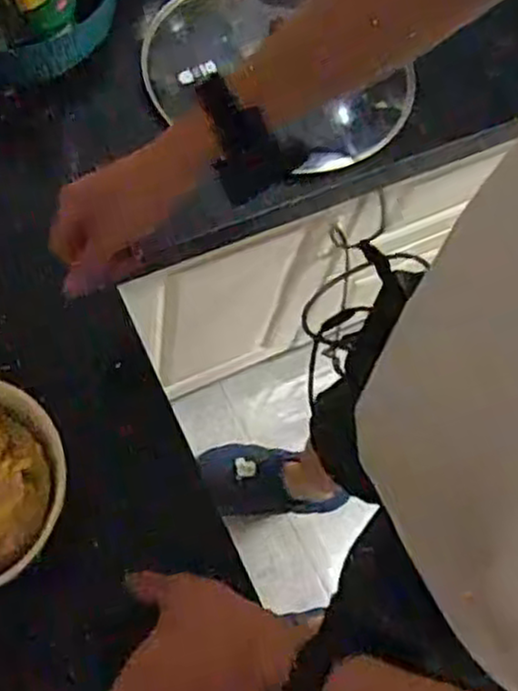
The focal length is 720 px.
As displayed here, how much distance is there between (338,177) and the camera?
88.0cm

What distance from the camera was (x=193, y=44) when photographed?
3.143ft

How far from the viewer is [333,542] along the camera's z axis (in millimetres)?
1442

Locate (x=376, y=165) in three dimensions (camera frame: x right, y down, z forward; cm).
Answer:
(13.9, -21.6, 86.4)

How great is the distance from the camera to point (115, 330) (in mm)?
920

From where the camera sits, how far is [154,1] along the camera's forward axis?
958 mm

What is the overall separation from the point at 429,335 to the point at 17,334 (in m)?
0.576

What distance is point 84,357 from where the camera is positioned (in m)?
0.909

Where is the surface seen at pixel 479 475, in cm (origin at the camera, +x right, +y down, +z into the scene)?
(11.8, 6.8, 42.7)

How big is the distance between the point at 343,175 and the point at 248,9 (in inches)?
11.65

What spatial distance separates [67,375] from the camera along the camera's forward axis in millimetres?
899

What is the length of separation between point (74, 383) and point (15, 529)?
0.366m

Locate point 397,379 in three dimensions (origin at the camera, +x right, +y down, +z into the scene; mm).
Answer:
(89, 20, 498)

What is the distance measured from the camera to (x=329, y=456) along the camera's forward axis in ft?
2.957

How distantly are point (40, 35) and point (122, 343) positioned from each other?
0.393 m

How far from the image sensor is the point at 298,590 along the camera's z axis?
4.653 ft
